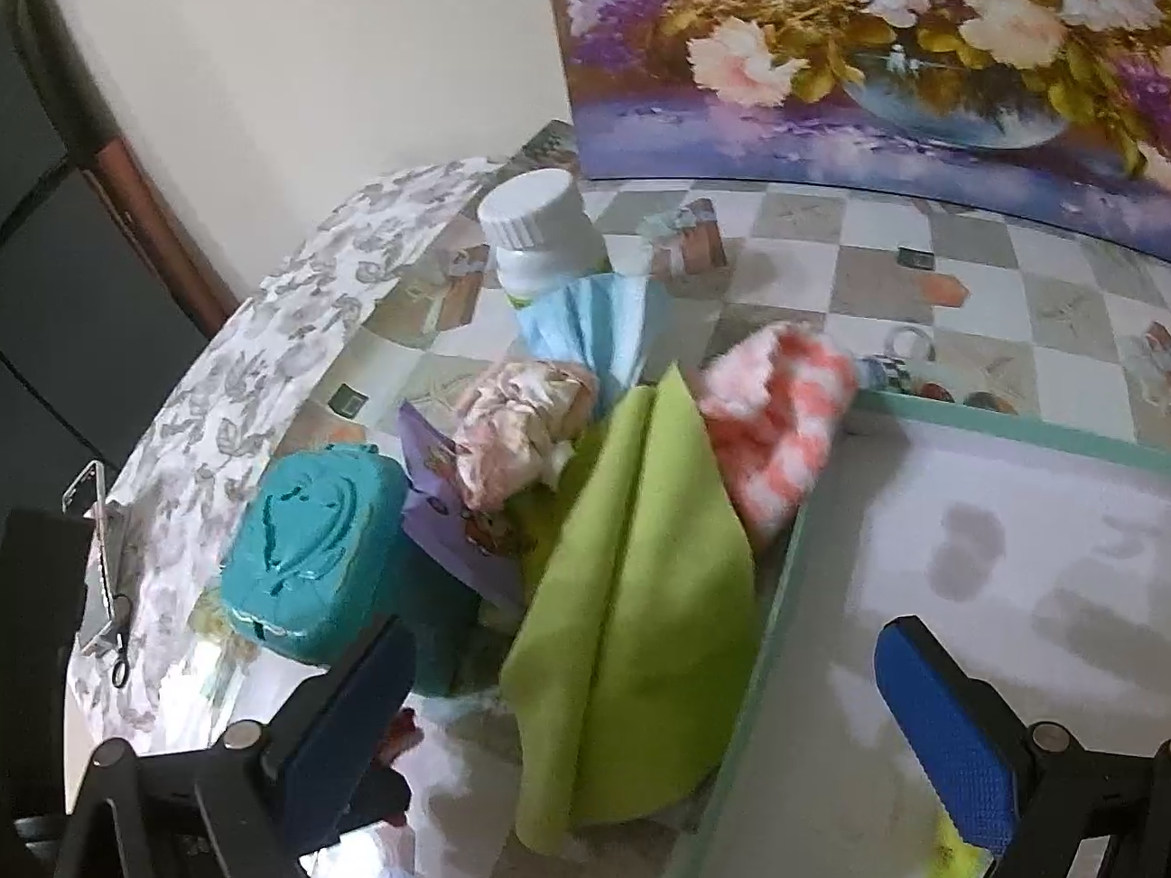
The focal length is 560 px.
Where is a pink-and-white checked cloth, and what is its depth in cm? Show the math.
Location: (775, 423)
Edge pixels: (700, 383), (826, 465)
Apparent span = √((826 − 700)² + (465 − 383)²) = 150 px
True span ≈ 5.7 cm
Depth = focal length × true span ÷ apparent span = 560 × 5.7 ÷ 150 = 21.3 cm
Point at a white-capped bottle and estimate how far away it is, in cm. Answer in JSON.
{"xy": [540, 234], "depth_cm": 23.9}
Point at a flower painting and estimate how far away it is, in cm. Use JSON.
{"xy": [902, 16], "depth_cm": 25.6}
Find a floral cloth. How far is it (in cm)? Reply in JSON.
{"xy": [523, 423], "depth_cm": 19.3}
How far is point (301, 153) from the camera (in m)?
0.649
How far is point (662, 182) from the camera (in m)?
0.420
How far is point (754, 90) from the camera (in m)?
0.340
